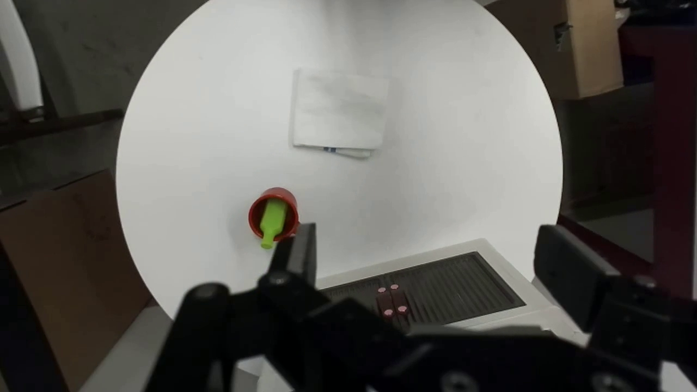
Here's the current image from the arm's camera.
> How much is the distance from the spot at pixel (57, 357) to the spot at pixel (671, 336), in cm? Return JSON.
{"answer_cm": 141.1}
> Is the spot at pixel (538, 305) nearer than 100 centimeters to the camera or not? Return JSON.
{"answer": true}
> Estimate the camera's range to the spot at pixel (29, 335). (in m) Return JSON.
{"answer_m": 1.086}
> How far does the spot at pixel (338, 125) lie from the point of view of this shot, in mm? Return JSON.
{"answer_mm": 764}
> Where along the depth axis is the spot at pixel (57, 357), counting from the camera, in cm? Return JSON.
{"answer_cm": 111.6}
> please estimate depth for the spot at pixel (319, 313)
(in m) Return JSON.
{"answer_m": 0.095}
